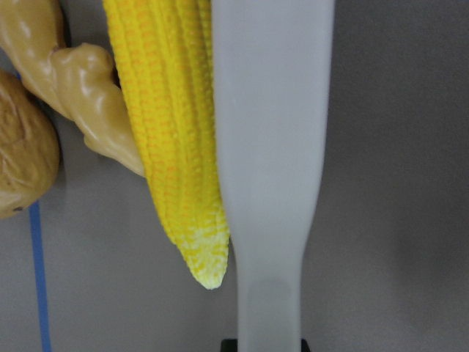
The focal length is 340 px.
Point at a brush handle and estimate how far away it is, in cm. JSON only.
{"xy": [272, 45], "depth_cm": 8.7}
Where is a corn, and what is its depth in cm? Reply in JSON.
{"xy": [160, 37], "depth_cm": 13.9}
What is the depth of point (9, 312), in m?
0.29
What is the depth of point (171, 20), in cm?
13.6
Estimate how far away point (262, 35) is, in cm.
8.7
